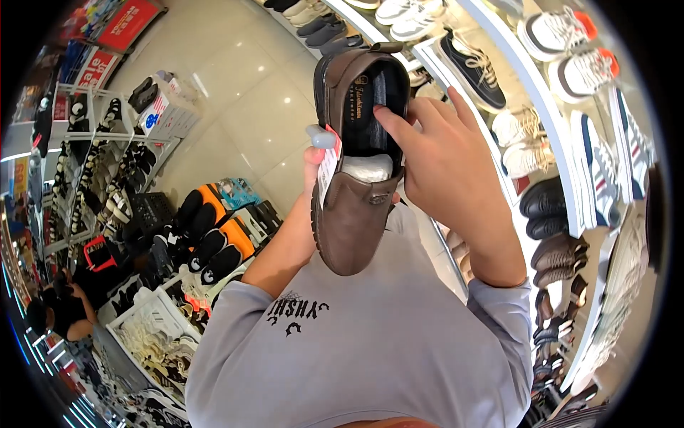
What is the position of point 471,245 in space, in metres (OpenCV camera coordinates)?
(0.122, 0.023, 0.159)

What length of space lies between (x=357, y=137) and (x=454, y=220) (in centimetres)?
13.0

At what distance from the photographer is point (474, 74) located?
40.4 cm

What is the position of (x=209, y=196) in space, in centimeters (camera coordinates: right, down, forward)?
(-56.8, -10.3, 91.5)

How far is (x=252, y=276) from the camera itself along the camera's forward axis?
12.81 inches

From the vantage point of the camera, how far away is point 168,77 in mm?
1109

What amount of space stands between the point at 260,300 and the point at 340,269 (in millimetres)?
134

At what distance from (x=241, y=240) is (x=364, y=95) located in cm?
89.8

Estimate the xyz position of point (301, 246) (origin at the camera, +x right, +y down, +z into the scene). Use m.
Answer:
(-0.042, 0.041, 0.322)

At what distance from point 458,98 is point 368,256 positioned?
0.683ft

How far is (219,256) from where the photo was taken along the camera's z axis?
3.040 ft

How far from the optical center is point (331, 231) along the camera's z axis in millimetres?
230

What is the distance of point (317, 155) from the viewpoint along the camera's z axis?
0.687 ft

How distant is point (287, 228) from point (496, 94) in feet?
2.225

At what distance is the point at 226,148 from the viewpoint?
148.7cm

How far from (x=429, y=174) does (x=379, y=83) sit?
11.6 cm

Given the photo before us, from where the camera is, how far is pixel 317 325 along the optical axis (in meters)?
0.214

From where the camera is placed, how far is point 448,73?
469 mm
